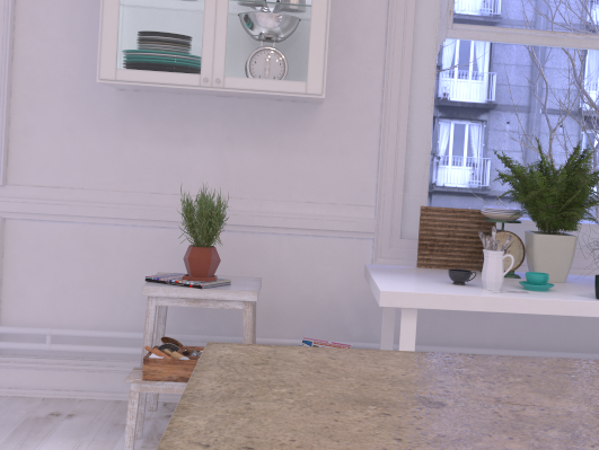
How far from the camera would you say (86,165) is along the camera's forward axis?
161 inches

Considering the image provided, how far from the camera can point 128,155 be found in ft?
13.4

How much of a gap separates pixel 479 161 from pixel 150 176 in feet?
12.7

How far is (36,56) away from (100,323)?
3.57ft

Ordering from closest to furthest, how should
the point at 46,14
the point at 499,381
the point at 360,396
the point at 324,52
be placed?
the point at 360,396, the point at 499,381, the point at 324,52, the point at 46,14

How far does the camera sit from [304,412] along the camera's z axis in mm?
751

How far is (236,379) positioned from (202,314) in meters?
3.31

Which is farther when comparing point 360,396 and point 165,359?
point 165,359

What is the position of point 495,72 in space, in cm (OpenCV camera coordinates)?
(147, -114, 737)

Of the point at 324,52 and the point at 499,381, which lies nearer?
the point at 499,381

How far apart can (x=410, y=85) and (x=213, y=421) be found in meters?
3.50

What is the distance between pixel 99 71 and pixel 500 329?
1900mm

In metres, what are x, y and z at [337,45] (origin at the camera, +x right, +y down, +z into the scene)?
(0.16, -0.73, 4.05)

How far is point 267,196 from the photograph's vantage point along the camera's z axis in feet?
13.4

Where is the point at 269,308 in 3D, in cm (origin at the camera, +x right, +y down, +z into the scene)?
(-12, 34, 413)

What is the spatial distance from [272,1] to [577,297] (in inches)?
59.7

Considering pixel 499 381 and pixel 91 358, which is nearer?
pixel 499 381

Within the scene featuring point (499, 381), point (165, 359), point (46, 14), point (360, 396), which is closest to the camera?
point (360, 396)

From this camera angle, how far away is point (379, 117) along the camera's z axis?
4.07 meters

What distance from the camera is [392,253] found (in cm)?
411

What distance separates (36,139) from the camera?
13.4 feet

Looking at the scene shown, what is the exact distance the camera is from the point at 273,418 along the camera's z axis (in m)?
0.73

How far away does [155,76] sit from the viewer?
12.0ft
